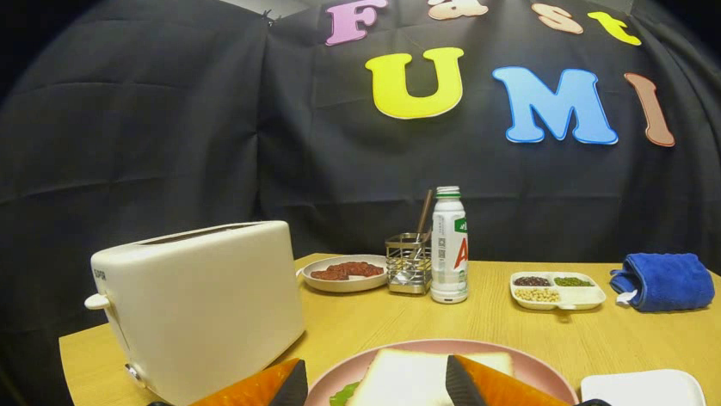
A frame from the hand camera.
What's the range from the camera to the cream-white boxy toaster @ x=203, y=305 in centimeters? ~19.1 cm
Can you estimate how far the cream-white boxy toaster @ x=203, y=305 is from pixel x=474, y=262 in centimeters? ~61.8 cm
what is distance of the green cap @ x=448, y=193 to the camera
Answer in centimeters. ~42.6 cm
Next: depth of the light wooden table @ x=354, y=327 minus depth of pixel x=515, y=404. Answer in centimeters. ~28.4 cm
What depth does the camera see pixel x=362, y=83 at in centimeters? ~88.3 cm
